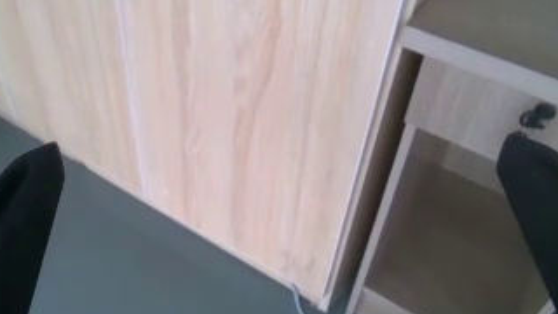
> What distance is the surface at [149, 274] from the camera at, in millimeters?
Roughly 1185mm
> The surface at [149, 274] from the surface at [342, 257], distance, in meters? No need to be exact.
Roughly 0.43m
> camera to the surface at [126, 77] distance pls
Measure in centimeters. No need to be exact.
Roughly 99cm
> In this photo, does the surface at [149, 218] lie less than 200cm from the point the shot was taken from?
Yes
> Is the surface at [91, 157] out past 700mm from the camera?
Yes
